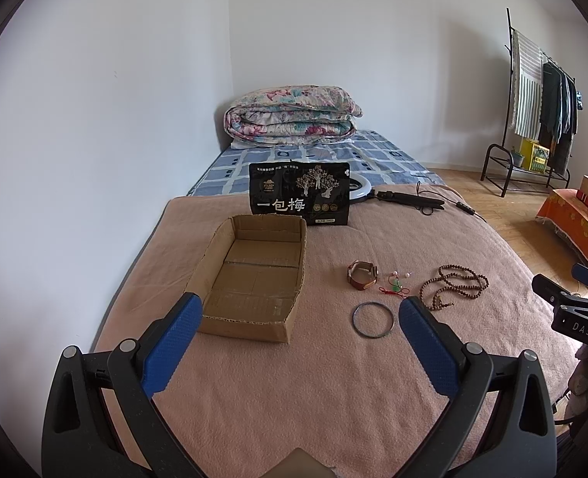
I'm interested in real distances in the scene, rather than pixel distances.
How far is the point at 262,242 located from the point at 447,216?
0.524m

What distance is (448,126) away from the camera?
1561 millimetres

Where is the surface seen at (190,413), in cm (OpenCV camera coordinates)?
(-14.2, 23.9, 23.6)

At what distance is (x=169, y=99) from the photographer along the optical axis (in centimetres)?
61.2

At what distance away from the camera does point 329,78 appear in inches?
54.89

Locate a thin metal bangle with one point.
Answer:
(373, 318)

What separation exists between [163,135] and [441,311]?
847 mm

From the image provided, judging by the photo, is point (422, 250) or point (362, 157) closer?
point (422, 250)

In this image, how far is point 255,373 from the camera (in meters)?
0.294

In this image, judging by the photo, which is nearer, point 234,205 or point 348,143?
point 234,205

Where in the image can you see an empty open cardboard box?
(255, 277)

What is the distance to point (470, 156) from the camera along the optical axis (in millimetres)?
1702

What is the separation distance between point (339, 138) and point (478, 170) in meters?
1.685

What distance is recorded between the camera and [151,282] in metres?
0.428

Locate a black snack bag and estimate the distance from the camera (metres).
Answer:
(299, 193), 0.548 metres

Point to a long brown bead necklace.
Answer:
(453, 285)

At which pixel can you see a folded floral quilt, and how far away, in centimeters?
(291, 115), 113.8 centimeters

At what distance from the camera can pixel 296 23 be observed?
1.132 m

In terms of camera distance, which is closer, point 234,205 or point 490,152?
point 234,205

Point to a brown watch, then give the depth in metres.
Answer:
(362, 274), 0.434 metres

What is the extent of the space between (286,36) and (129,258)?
164.3 centimetres

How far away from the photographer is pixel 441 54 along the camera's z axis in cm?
118.3

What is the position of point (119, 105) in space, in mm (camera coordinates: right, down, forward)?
(-412, -304, 376)
